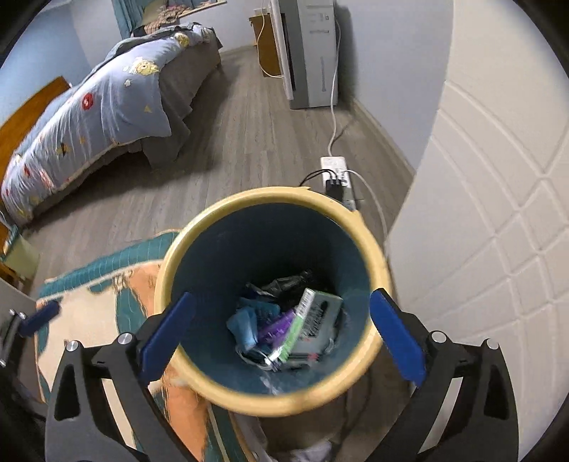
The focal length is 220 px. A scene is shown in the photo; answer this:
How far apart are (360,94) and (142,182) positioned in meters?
0.975

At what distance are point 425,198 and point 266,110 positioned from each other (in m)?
0.898

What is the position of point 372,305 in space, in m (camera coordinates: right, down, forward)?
(0.048, 0.038, 0.104)

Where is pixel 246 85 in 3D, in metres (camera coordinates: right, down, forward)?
(-0.231, -0.981, 1.207)

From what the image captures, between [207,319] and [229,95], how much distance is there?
1.313 metres

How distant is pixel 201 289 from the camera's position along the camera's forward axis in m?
0.289

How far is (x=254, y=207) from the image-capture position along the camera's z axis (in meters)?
0.281

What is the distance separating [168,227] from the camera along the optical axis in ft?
2.040

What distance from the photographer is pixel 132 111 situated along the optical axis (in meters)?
0.538

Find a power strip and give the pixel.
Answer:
(334, 168)

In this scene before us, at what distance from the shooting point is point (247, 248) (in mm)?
335

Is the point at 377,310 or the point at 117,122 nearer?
the point at 377,310

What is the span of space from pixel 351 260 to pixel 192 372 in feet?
0.714

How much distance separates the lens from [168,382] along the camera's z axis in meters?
0.181

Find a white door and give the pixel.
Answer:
[498, 213]

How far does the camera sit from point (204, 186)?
2.280ft

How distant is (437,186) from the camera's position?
0.242m

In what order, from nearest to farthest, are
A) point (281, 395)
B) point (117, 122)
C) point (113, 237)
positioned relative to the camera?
point (281, 395), point (117, 122), point (113, 237)

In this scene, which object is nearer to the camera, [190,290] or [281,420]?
[190,290]
